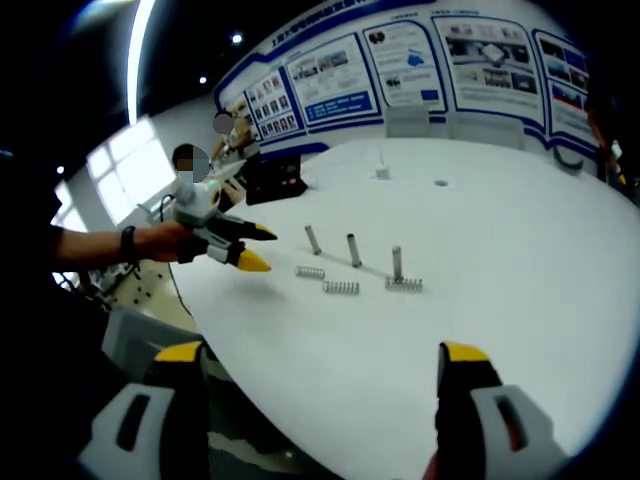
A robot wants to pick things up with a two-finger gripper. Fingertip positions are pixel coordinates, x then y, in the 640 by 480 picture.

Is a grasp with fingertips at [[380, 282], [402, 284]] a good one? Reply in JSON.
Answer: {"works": false, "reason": "misses"}

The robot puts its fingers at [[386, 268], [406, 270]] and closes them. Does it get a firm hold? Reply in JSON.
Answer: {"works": true}

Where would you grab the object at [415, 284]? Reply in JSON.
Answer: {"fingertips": [[386, 272], [410, 263]]}

